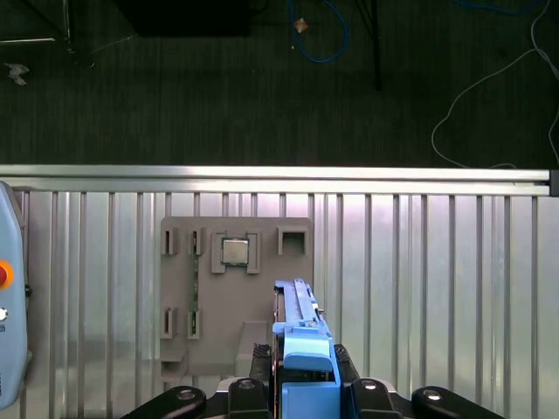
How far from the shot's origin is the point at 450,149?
51.99 inches

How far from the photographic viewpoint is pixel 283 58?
130.1 centimetres

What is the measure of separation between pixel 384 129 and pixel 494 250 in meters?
0.912

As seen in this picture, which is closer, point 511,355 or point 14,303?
point 14,303

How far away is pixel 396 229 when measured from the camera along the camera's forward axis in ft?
1.585

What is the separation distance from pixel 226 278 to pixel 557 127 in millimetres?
1506

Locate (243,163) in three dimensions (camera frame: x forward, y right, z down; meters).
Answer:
(1.297, -0.137, -0.187)

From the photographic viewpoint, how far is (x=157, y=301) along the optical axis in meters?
0.475

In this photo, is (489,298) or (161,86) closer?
(489,298)

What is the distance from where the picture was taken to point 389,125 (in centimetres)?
131.3

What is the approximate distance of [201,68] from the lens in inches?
50.94

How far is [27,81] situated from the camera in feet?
4.208

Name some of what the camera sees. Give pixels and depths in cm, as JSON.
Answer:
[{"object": "dark floor", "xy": [219, 87], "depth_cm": 129.5}]

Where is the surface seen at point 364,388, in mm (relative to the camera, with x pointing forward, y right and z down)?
(109, 27, 56)

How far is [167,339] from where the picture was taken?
18.18 inches

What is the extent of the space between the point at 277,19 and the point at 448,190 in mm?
1104

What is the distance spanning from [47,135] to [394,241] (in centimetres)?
134.7

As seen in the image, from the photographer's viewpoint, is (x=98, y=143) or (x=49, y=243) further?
(x=98, y=143)
